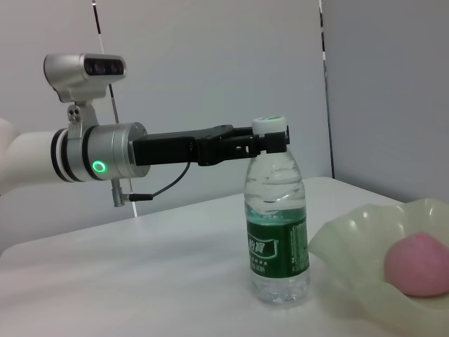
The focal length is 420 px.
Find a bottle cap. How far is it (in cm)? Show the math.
Position in the image: (264, 126)
Opposite edges: (253, 127), (286, 123)
Apparent span = √((286 − 253)² + (127 − 123)²) = 33 px
True span ≈ 3.2 cm
Distance = focal length × true span ÷ apparent span = 420 × 3.2 ÷ 33 = 40.7 cm
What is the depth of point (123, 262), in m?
0.563
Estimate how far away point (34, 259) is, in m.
0.614
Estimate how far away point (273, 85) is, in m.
0.802
